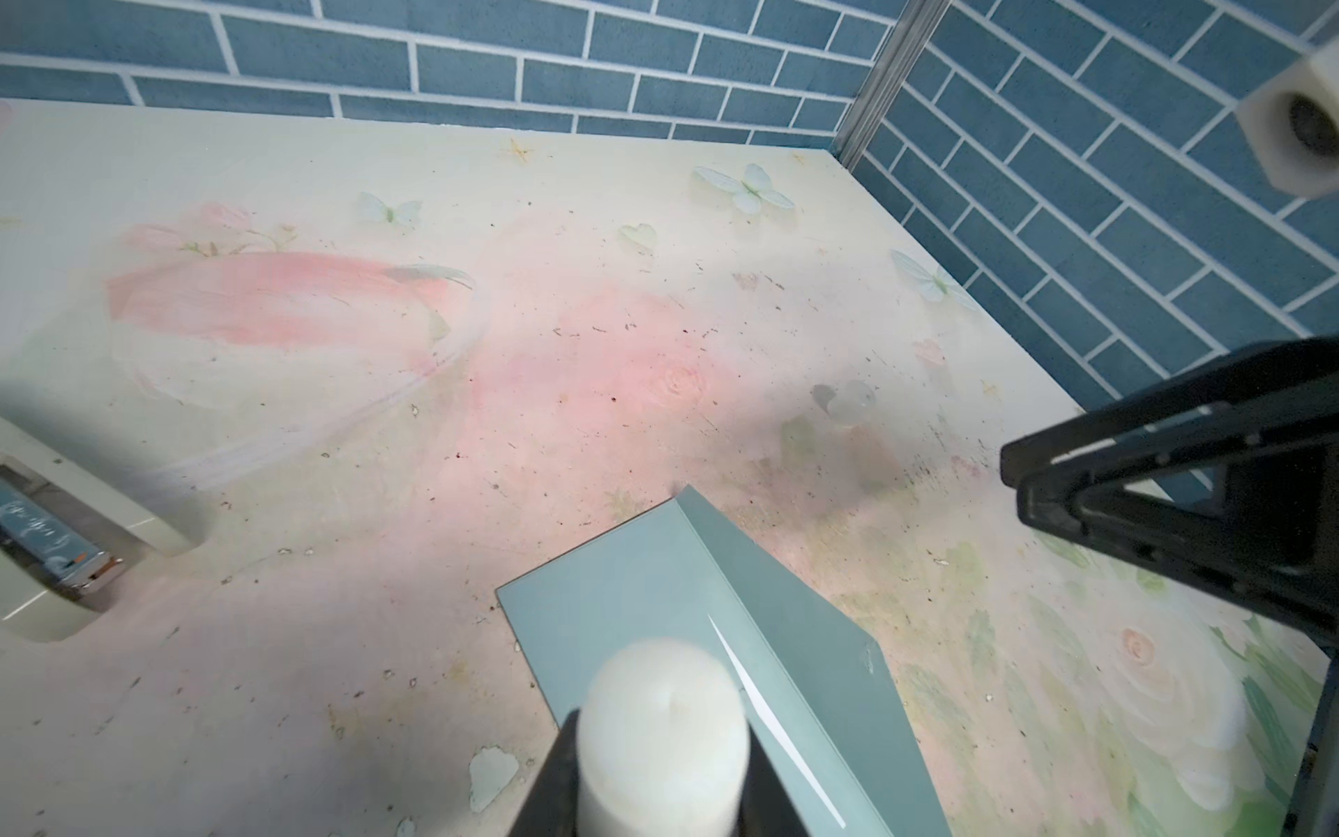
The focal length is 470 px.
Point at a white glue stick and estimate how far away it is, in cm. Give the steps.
Location: (662, 727)
Opposite edges: (577, 737), (749, 737)
Apparent span = 749 - 577 = 172 px
Real span ≈ 2.7 cm
Depth = focal length * real span / apparent span = 470 * 2.7 / 172 = 7.4 cm
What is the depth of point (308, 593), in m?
0.203
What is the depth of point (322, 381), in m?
0.256
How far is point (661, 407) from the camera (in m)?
0.317
